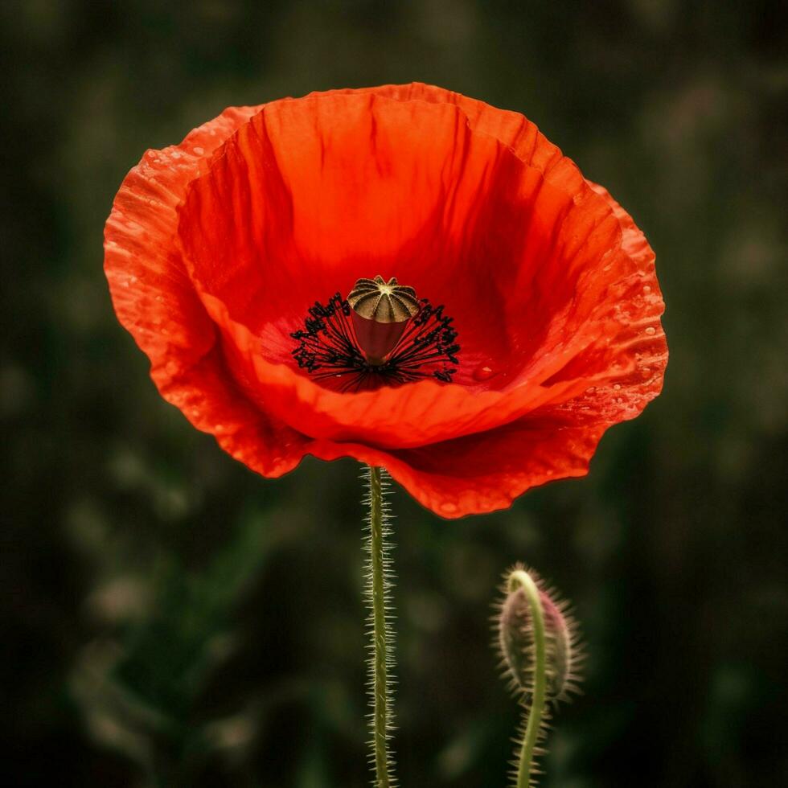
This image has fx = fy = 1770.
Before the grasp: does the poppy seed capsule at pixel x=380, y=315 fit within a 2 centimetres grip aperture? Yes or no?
Yes.
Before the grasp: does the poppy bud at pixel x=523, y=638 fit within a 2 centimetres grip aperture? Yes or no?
Yes.
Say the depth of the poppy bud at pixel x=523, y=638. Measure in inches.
Approx. 8.6 inches.
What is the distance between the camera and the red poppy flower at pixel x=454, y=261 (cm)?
Approx. 25.1 centimetres.
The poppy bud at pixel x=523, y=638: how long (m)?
Approx. 0.017 metres.
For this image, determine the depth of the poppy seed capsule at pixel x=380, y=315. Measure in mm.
Approx. 230 millimetres.
